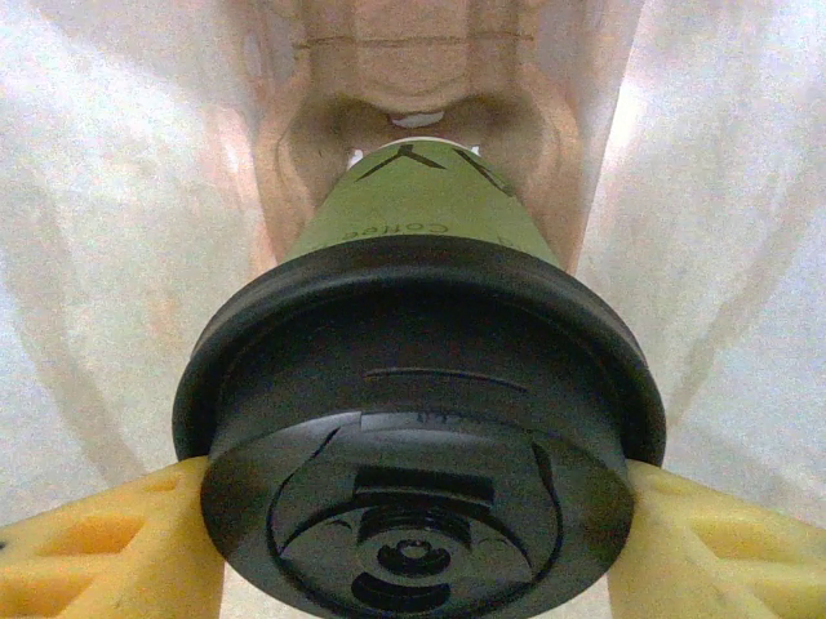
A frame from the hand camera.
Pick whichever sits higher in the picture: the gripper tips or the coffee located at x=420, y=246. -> The coffee located at x=420, y=246 is higher in the picture.
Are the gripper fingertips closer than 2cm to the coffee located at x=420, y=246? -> No.
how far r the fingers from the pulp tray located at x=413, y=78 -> The gap between the jaw tips and the pulp tray located at x=413, y=78 is about 13cm.
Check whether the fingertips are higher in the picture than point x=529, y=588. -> Yes.
